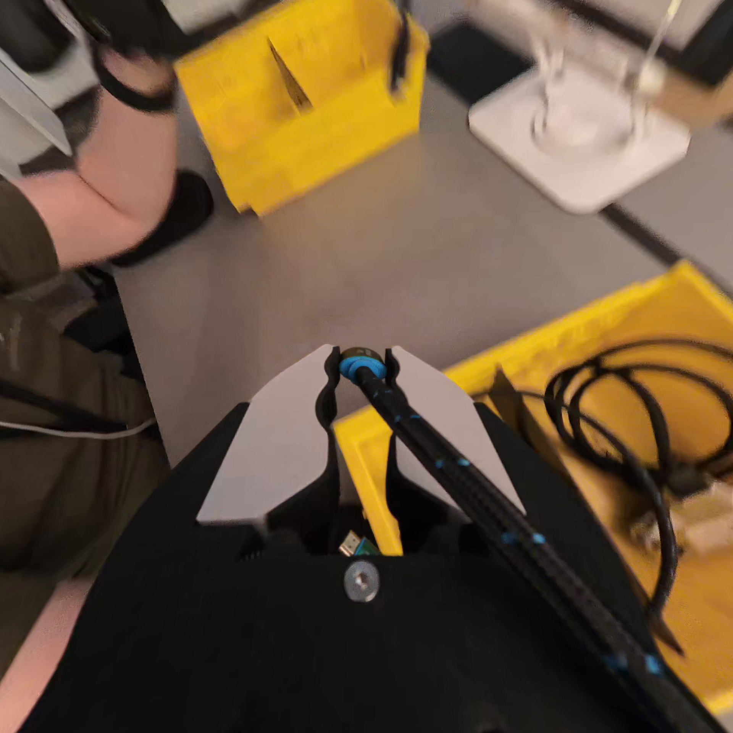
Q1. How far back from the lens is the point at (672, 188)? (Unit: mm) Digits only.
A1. 347

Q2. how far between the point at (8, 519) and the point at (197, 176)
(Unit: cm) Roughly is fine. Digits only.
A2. 48

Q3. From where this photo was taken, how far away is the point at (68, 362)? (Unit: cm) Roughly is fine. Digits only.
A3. 39

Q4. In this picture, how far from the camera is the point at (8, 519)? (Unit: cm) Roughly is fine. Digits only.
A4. 28

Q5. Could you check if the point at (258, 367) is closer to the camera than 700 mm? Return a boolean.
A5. true

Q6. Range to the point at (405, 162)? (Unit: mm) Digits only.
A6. 431

